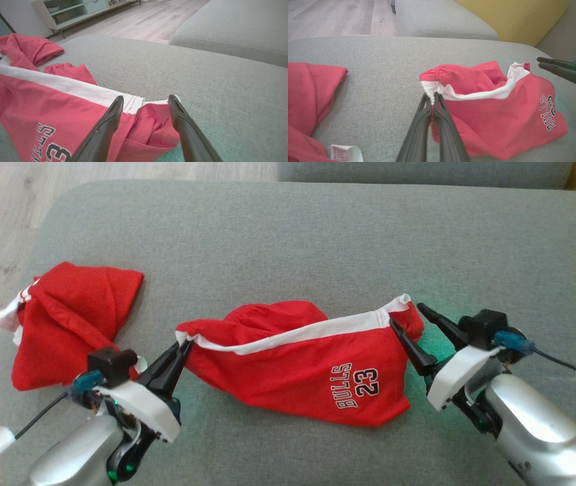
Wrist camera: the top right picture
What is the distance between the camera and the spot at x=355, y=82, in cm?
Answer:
About 18.5 cm
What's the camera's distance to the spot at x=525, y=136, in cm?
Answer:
About 16.0 cm
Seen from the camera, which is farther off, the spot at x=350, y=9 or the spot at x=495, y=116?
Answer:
The spot at x=350, y=9
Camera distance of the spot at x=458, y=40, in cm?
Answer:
About 36.6 cm
